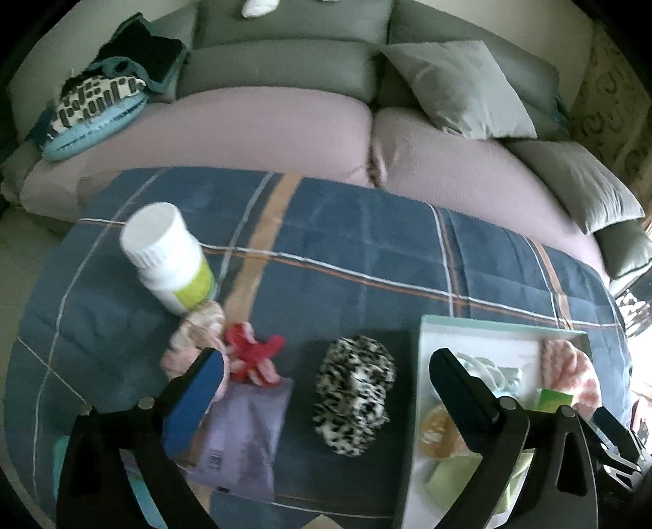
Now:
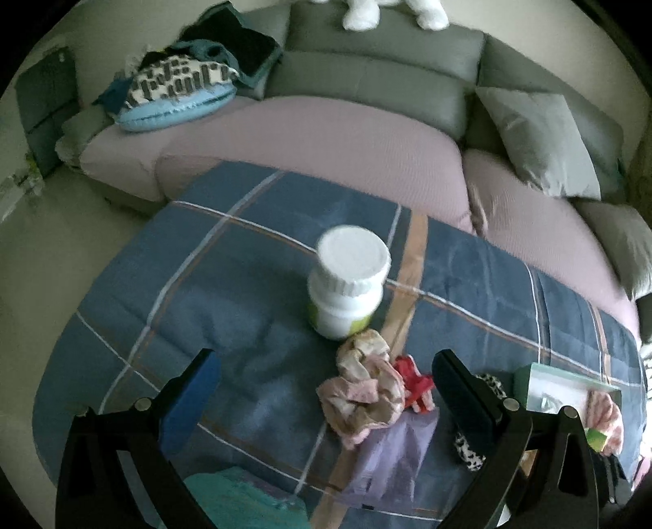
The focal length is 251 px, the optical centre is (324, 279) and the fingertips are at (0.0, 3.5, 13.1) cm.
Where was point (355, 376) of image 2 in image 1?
[178, 347]
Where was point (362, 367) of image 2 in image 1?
[187, 338]
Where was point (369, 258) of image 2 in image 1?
[157, 227]
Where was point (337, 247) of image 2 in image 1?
[133, 225]
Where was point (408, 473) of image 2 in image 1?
[261, 455]
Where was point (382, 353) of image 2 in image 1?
[210, 322]
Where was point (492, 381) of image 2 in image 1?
[365, 343]
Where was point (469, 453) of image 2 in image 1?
[333, 436]
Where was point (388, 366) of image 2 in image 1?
[209, 334]
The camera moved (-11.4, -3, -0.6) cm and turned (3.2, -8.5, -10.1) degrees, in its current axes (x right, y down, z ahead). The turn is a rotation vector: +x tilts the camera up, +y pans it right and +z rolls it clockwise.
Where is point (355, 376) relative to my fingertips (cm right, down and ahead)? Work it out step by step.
Match in image 1: (178, 347)
Lens distortion: too large to triangulate
Depth ≈ 17.5 cm
Right of the camera ≈ 2.3 cm
Down from the camera ≈ 7.1 cm
Offset = (right, down, depth) - fingertips = (2.3, 7.1, 17.5) - (0.0, 3.5, 13.1) = (2.3, 3.6, 4.4) cm
Between the fingers? no
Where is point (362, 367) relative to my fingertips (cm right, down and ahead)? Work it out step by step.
Match in image 1: (187, 338)
Lens distortion: too large to triangulate
Depth ≈ 18.2 cm
Right of the camera ≈ 2.9 cm
Down from the camera ≈ 6.7 cm
Offset = (right, down, depth) - fingertips = (2.9, 6.7, 18.2) - (0.0, 3.5, 13.1) = (2.9, 3.2, 5.1) cm
Between the fingers? no
